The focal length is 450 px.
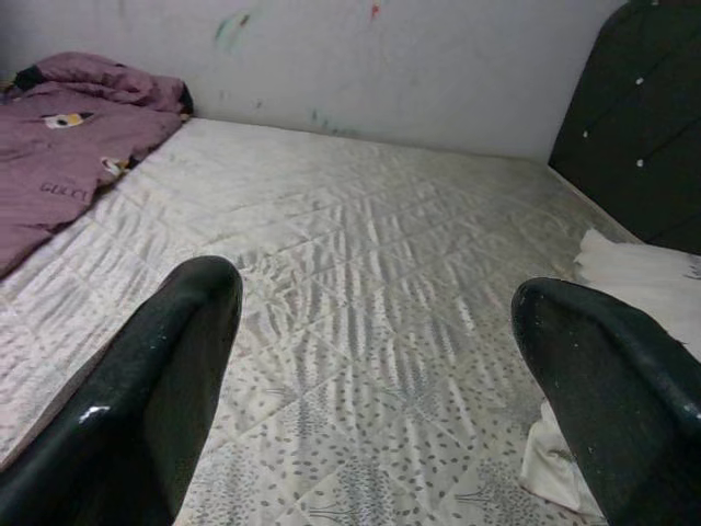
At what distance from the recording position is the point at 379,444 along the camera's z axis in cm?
52.1

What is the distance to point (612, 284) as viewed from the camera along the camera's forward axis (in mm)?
694

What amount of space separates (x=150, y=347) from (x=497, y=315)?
2.522 feet

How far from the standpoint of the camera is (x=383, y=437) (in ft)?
1.736

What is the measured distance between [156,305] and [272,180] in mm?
1074

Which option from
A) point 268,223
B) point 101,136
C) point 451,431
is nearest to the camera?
point 451,431

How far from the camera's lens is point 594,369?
75 millimetres

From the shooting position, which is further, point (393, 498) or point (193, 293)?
point (393, 498)

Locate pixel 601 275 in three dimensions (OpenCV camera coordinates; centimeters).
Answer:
(43.3, 2.4, 76.9)

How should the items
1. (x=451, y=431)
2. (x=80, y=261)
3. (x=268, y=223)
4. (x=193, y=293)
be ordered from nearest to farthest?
(x=193, y=293)
(x=451, y=431)
(x=80, y=261)
(x=268, y=223)

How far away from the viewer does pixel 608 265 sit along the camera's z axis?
786 mm

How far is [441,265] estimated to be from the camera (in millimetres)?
885

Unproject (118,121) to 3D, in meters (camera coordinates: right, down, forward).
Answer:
(-0.639, -0.384, 1.215)

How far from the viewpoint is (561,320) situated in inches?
3.29

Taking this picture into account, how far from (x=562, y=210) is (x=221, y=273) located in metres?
1.318

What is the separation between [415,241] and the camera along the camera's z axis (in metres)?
0.952

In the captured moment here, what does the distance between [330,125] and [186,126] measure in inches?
17.97

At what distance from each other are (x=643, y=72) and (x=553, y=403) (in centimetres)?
142.3

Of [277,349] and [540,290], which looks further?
[277,349]

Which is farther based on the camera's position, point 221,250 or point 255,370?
point 221,250

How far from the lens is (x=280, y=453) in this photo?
493 mm

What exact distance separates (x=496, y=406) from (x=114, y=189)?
2.837 ft

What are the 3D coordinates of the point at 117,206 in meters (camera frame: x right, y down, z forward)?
(-0.473, -0.111, 0.895)
